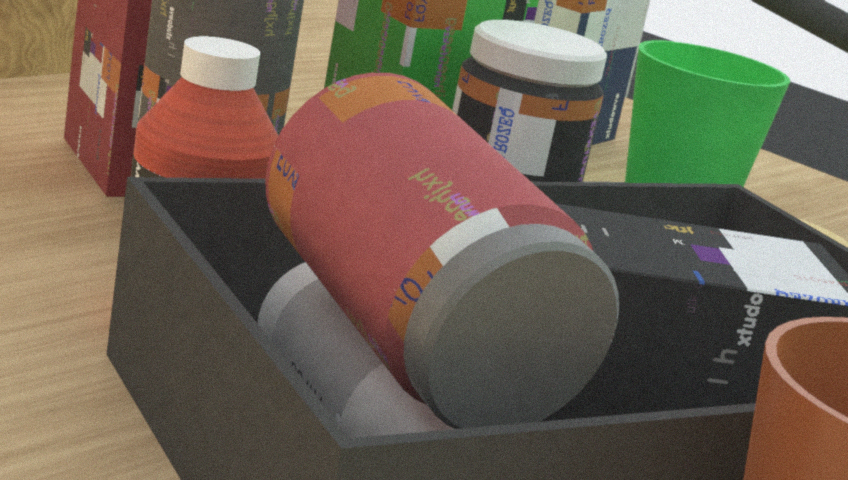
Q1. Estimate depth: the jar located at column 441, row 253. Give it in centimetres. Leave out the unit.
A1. 42.3

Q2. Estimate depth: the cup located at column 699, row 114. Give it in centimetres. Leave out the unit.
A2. 79.7

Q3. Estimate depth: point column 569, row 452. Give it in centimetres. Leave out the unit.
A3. 41.8

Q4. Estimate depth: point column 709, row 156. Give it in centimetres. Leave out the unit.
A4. 80.7

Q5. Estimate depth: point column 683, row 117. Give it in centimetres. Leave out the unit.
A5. 80.1

